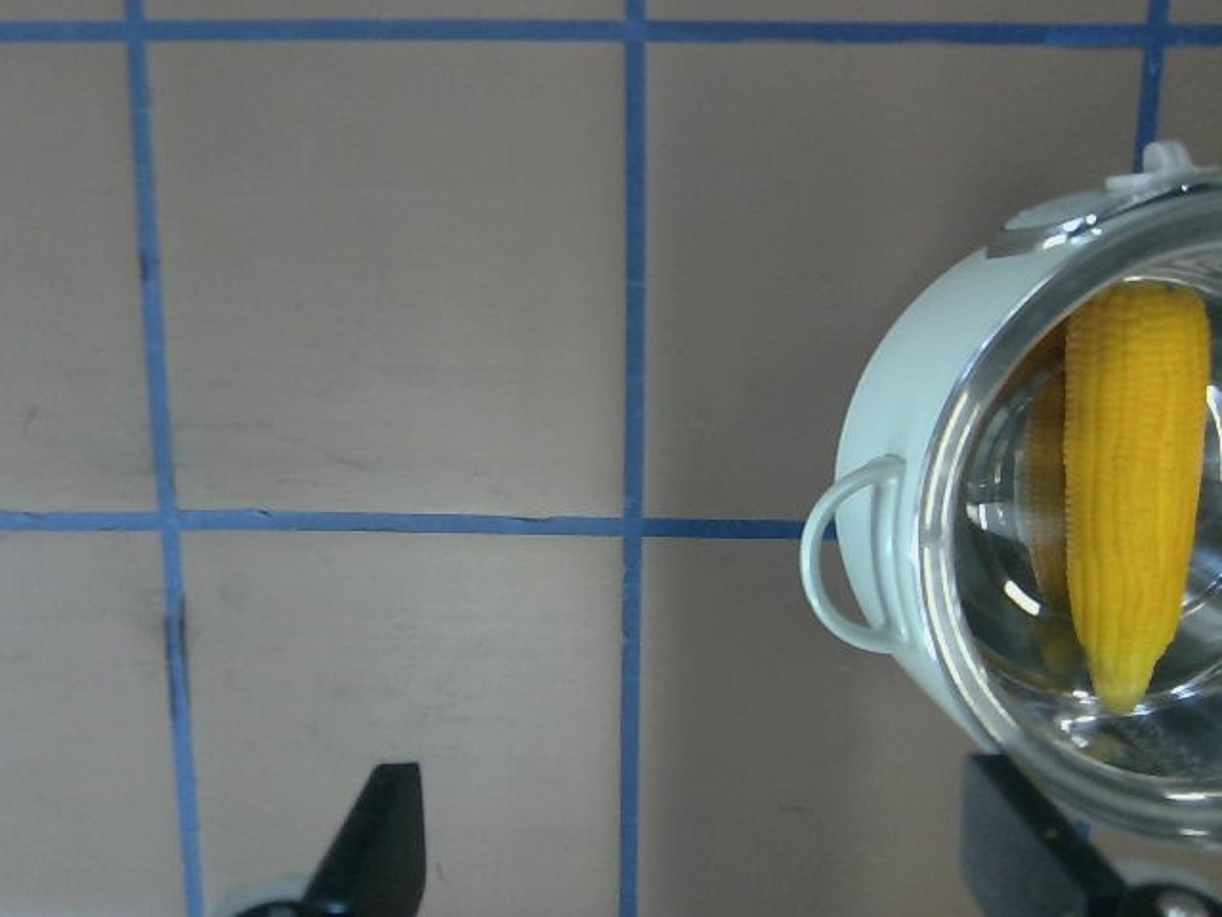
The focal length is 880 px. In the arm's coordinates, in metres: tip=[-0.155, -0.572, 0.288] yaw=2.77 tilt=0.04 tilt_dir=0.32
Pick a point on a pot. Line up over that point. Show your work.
Pot: pixel (919, 505)
Where the gripper would land: (658, 500)
Offset right in the picture ≈ 0.089 m
Offset up in the picture ≈ 0.023 m
Picture right, in the arm's axes = (cos(yaw), sin(yaw)) = (cos(2.77), sin(2.77)) = (-0.932, 0.363)
Picture up, in the arm's axes = (-sin(yaw), cos(yaw)) = (-0.363, -0.932)
Move = offset right · picture right + offset up · picture up = 0.089 · (-0.932, 0.363) + 0.023 · (-0.363, -0.932) = (-0.091, 0.011) m
Goal = tip + move = (-0.155, -0.572) + (-0.091, 0.011) = (-0.246, -0.561) m
Distance to move = √((-0.091)² + 0.011²) = 0.092 m
Lined up before the move (within 0.02 m)? 0.092 ≥ 0.02, so no
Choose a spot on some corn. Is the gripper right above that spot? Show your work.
Corn: pixel (1138, 339)
Where the gripper would land: (658, 500)
Offset right in the picture ≈ 0.183 m
Offset up in the picture ≈ 0.080 m
Picture right, in the arm's axes = (cos(yaw), sin(yaw)) = (cos(2.77), sin(2.77)) = (-0.932, 0.363)
Picture up, in the arm's axes = (-sin(yaw), cos(yaw)) = (-0.363, -0.932)
Move = offset right · picture right + offset up · picture up = 0.183 · (-0.932, 0.363) + 0.080 · (-0.363, -0.932) = (-0.200, -0.008) m
Goal = tip + move = (-0.155, -0.572) + (-0.200, -0.008) = (-0.355, -0.580) m
Distance to move = √((-0.200)² + (-0.008)²) = 0.200 m
Lined up (within 0.02 m)? 0.200 ≥ 0.02, so no
